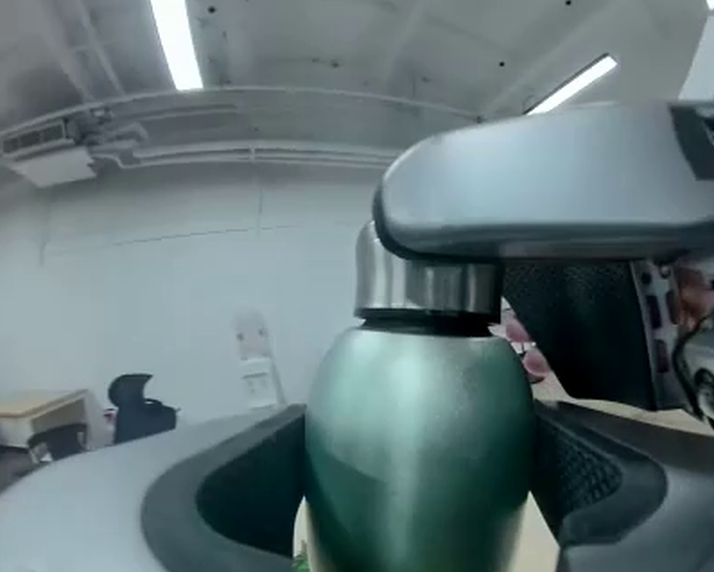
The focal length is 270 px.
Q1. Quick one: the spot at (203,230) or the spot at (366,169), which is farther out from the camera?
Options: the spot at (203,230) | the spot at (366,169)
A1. the spot at (366,169)

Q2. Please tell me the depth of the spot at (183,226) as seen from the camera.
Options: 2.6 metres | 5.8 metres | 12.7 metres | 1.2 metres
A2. 2.6 metres

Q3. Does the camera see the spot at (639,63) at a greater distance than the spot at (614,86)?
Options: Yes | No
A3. No

